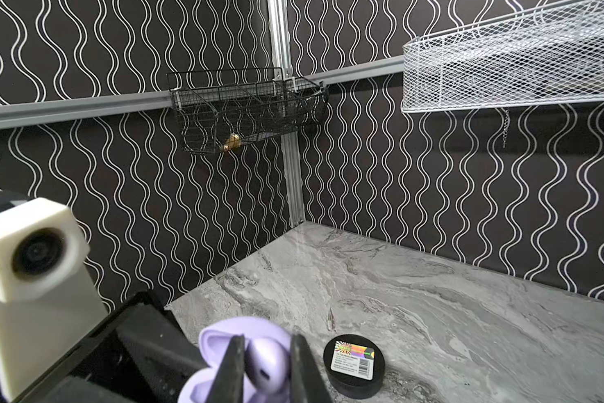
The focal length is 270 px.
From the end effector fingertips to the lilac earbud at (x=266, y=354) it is 0.01 metres.
